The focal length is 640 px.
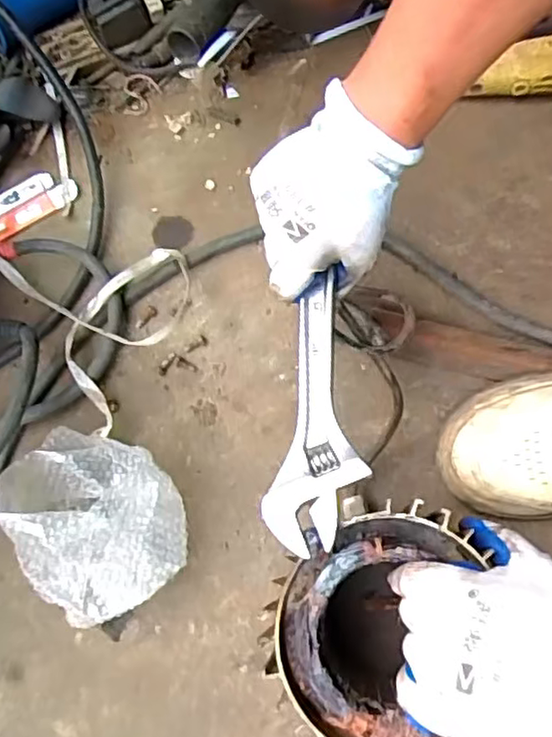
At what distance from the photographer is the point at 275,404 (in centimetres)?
54.7

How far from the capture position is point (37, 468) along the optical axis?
0.49 m

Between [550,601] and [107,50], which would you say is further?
[107,50]

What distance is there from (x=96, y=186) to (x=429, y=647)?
0.46m

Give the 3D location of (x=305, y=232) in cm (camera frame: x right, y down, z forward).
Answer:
(1.8, -8.1, 37.9)

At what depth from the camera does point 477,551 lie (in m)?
0.36

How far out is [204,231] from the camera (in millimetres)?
590

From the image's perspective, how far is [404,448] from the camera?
1.736ft

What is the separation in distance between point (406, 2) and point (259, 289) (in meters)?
0.28

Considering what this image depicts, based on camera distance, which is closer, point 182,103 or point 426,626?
point 426,626

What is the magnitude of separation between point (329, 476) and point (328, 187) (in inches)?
6.73

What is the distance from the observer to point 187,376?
0.56 metres

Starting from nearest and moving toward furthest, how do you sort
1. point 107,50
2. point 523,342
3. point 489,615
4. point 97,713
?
point 489,615 → point 97,713 → point 523,342 → point 107,50

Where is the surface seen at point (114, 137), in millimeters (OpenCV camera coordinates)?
(-153, -218, 609)

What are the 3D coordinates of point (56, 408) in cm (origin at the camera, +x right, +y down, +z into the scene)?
(-18.2, 3.3, 53.5)

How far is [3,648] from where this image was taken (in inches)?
19.42

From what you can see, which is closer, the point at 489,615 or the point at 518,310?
the point at 489,615

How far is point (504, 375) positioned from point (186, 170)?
0.34 meters

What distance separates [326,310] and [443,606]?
18.8 cm

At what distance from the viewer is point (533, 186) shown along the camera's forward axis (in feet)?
1.94

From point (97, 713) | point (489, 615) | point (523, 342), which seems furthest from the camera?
point (523, 342)

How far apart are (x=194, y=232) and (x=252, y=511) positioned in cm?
25.7

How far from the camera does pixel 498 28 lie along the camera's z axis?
1.091 ft
